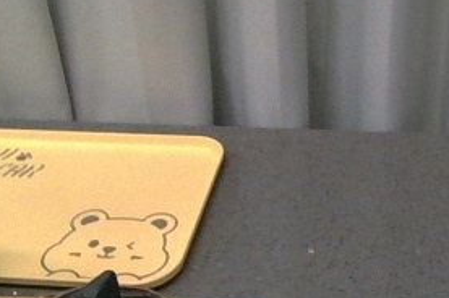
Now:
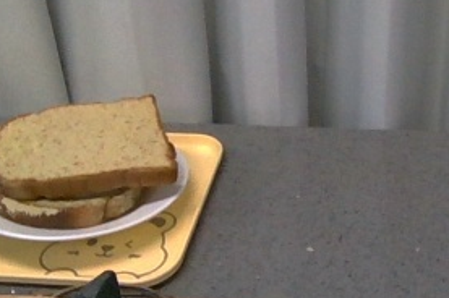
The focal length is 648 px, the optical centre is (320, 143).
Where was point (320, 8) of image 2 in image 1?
[320, 10]
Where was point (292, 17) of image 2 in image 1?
[293, 18]
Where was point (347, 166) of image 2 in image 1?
[348, 167]
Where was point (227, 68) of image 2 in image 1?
[228, 70]
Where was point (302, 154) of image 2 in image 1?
[302, 156]
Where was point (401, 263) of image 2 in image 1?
[401, 264]
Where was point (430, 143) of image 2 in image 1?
[430, 145]
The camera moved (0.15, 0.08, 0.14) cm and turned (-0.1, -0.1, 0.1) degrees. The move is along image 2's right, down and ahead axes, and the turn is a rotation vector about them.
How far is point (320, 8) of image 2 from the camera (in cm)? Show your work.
Match in image 1: (320, 10)
Lens distortion: small
Without the rotation = (320, 10) rotated by (0.1, 0.1, -0.1) degrees = (321, 9)
Parallax in x = 321 - 320 = 1 px, too small to triangulate
Estimated depth ~ 70.2 cm
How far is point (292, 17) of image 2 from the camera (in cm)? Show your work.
Match in image 1: (293, 18)
Lens distortion: small
Without the rotation = (293, 18) rotated by (0.1, 0.1, -0.1) degrees = (294, 17)
Parallax in x = 294 - 292 = 2 px, too small to triangulate
Estimated depth ~ 68.2 cm
